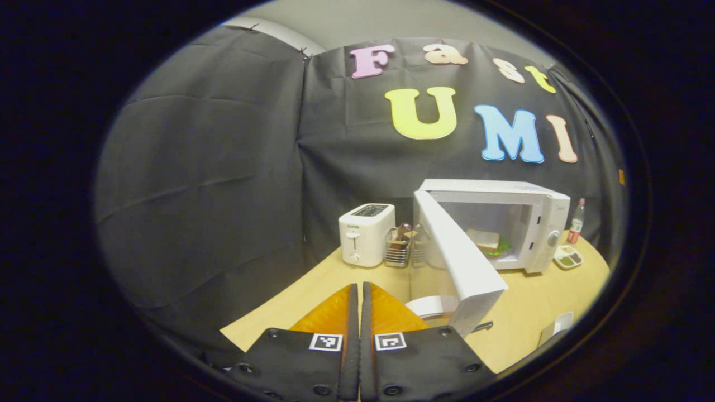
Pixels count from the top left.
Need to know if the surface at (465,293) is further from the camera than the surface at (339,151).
No
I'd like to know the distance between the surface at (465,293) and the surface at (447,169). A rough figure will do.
30 inches
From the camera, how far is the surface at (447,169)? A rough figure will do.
29 inches
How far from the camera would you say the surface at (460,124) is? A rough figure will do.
26 inches
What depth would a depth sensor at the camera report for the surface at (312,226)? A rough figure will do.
40 inches
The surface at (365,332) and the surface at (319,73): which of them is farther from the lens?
The surface at (319,73)
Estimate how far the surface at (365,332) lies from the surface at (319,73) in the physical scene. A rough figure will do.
52 inches
